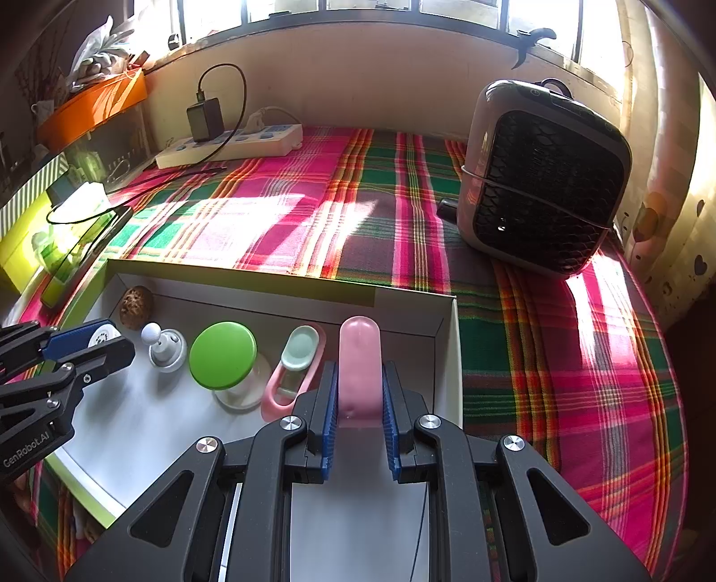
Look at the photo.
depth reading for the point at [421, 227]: 21 cm.
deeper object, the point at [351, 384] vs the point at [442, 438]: The point at [351, 384].
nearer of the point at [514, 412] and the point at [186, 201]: The point at [514, 412].
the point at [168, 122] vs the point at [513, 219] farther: The point at [168, 122].
